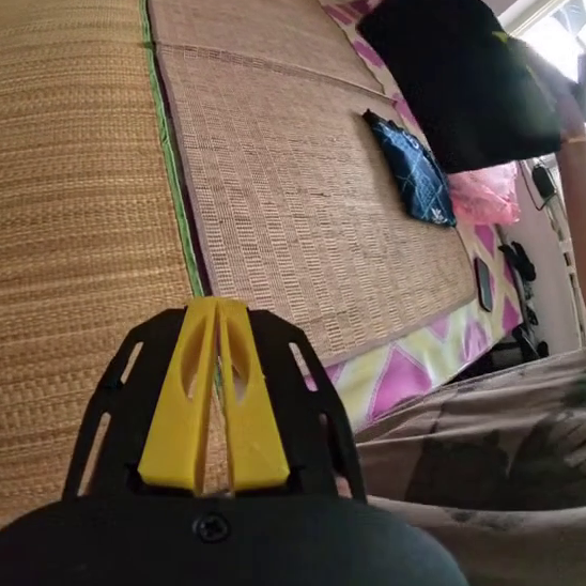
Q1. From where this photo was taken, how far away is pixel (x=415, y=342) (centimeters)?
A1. approximately 104.0 cm

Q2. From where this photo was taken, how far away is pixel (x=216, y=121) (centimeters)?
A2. approximately 79.7 cm

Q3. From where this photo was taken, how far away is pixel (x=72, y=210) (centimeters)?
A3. approximately 50.3 cm

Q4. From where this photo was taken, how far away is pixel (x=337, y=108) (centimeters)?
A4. approximately 119.0 cm

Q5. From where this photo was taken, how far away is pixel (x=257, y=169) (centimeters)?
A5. approximately 82.6 cm

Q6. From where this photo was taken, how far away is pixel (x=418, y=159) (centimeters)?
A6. approximately 131.6 cm

